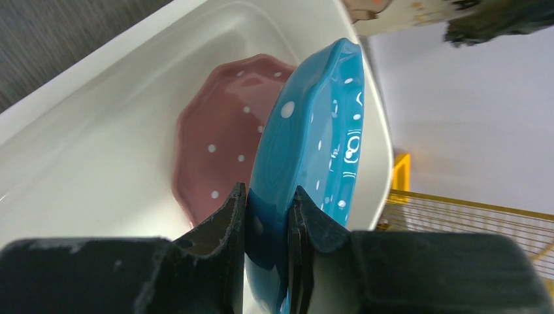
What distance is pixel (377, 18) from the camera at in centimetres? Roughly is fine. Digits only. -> 23
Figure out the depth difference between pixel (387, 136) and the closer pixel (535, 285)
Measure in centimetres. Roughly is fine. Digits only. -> 28
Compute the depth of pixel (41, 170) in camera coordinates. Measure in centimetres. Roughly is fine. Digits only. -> 17
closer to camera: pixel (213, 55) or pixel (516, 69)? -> pixel (213, 55)
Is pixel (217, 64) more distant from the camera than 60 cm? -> no
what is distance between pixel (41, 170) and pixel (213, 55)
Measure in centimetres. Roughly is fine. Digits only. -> 15
